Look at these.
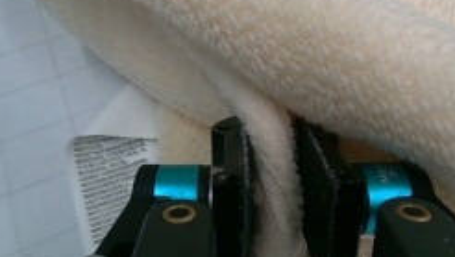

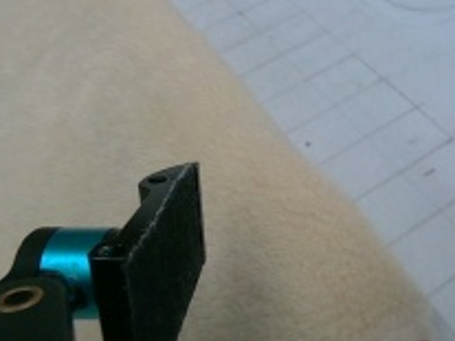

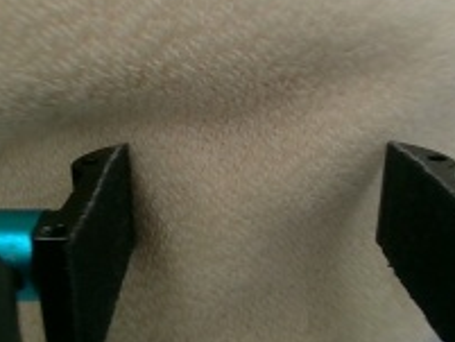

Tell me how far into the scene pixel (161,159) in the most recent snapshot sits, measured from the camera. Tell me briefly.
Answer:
Roughly 10.2 centimetres from the viewpoint.
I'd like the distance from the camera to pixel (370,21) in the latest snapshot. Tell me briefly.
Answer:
Estimated at 9.9 centimetres.
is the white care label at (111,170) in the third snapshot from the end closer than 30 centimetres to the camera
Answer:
Yes.
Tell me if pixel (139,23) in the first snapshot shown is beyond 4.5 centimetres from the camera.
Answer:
Yes.
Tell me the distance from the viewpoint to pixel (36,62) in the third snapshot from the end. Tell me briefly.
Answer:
It's roughly 15.4 centimetres from the lens.
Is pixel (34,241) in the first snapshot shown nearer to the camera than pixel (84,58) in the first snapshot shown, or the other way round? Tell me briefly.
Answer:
That's pixel (34,241) in the first snapshot shown.
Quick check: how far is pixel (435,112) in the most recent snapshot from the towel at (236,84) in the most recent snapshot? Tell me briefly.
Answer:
Approximately 5.1 centimetres.
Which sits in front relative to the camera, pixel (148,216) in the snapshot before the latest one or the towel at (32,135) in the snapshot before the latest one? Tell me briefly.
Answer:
pixel (148,216) in the snapshot before the latest one
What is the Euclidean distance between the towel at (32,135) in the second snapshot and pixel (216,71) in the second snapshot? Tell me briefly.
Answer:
The distance is about 7.9 centimetres.
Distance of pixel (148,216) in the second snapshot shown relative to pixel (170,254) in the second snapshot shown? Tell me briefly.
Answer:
I get 0.8 centimetres.
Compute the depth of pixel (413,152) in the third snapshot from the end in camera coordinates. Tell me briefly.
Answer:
Somewhere near 8.4 centimetres.
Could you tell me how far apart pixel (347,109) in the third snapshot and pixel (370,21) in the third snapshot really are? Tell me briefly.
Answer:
Somewhere around 1.8 centimetres.
